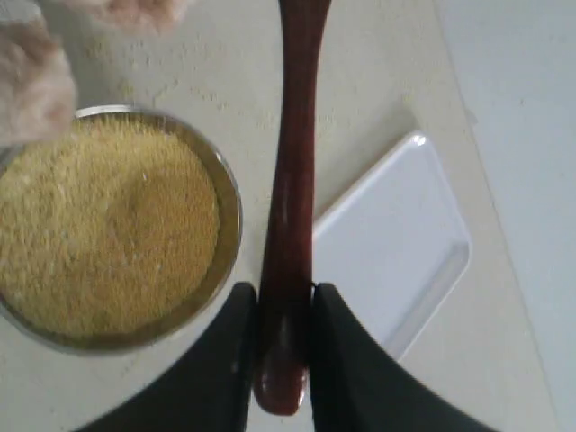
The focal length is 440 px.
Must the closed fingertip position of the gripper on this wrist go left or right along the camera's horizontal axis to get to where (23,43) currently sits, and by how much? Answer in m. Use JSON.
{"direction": "left", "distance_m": 0.090}

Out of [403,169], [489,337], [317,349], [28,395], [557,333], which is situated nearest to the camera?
[317,349]

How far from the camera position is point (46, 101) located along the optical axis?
15.3 centimetres

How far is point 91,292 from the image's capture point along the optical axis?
0.247 metres

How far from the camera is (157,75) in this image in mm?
310

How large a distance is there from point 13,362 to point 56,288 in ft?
0.230

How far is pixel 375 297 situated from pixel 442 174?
0.162 metres

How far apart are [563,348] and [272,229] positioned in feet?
2.306

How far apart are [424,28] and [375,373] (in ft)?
1.605

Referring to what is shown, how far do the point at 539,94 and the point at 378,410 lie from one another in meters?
0.499

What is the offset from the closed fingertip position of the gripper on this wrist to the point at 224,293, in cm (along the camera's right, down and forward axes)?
(-4.8, 4.4, 22.8)

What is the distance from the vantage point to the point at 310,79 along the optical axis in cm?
12.0

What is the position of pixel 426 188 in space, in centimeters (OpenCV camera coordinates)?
(15.7, -1.0, 49.8)

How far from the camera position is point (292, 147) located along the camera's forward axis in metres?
0.116

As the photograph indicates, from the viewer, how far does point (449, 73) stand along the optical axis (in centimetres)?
52.4

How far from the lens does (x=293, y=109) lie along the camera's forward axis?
11.8 centimetres

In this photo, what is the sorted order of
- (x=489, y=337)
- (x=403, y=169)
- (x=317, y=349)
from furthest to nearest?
(x=489, y=337) → (x=403, y=169) → (x=317, y=349)

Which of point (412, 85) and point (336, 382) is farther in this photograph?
point (412, 85)

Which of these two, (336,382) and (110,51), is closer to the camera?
(336,382)

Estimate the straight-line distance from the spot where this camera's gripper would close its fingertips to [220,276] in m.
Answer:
0.160

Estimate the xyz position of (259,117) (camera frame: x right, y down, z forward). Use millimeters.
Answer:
(-22, -66, 364)

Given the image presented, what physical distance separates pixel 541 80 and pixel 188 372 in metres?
0.501

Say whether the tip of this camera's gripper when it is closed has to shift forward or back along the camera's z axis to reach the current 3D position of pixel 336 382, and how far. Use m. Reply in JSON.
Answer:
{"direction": "back", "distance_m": 0.044}

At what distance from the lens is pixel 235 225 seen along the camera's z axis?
279mm

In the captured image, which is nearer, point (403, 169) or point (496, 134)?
point (403, 169)

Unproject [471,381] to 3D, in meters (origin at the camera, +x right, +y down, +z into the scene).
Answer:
(0.237, 0.235, 0.573)

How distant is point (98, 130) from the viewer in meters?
0.243
